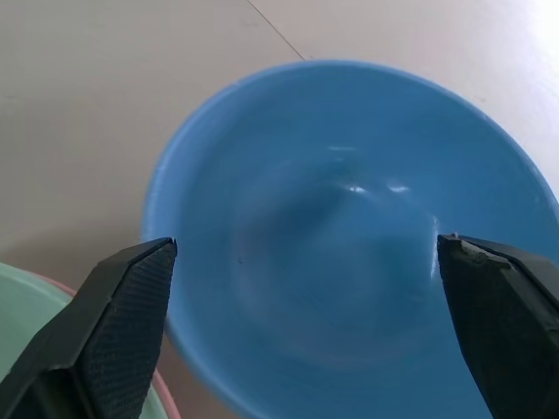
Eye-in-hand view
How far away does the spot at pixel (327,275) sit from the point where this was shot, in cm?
16.4

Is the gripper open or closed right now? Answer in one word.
Open

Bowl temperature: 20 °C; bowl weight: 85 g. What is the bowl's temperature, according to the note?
20 °C

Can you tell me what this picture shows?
Two dark gripper fingers are positioned over an empty blue bowl on a pale surface, with part of a green item and a pink rim at the lower left.

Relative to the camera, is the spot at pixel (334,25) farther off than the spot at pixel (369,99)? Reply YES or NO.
YES.

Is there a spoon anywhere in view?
No, there is no spoon in view.

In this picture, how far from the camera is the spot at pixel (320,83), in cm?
14.3

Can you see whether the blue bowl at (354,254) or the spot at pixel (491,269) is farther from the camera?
blue bowl at (354,254)

